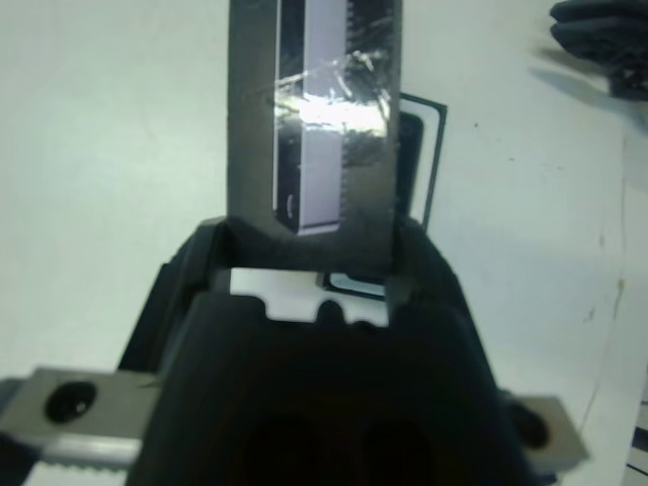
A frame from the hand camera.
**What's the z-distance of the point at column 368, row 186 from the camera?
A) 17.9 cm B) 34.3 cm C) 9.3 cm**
C

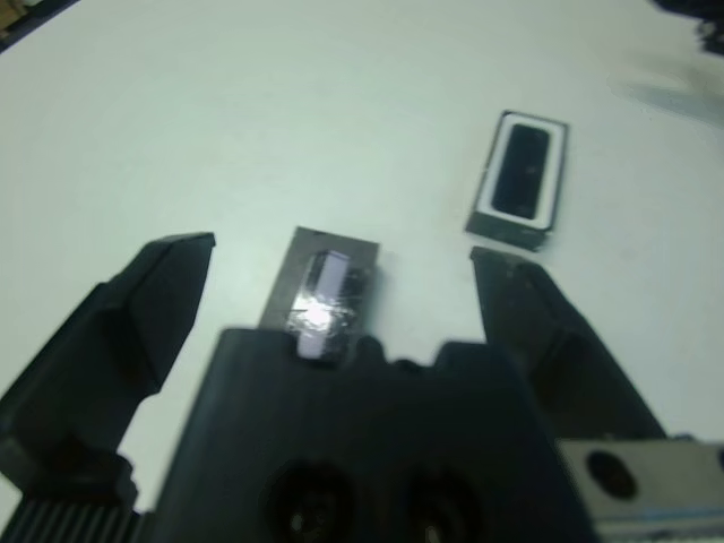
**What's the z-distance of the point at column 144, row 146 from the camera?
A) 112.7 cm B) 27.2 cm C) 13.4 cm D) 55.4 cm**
B

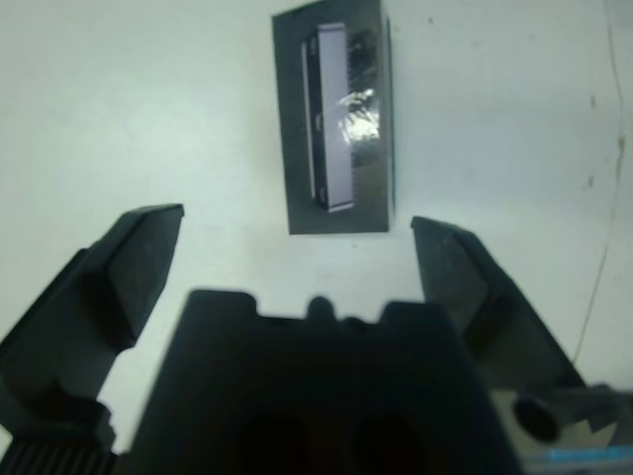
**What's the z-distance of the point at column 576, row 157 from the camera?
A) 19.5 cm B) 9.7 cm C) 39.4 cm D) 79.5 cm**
A

